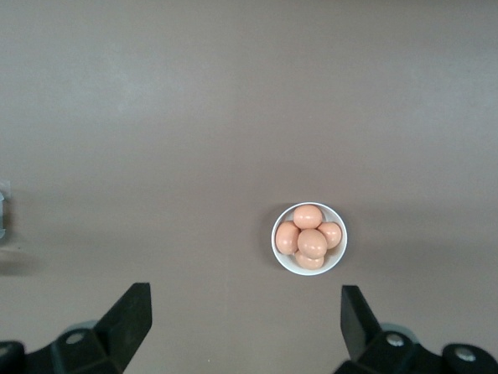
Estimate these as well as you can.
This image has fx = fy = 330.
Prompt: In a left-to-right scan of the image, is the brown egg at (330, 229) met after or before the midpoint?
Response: After

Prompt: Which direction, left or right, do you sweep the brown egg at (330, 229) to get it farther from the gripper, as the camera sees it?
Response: Right

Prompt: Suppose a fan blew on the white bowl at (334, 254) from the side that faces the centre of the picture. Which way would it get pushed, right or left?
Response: Right

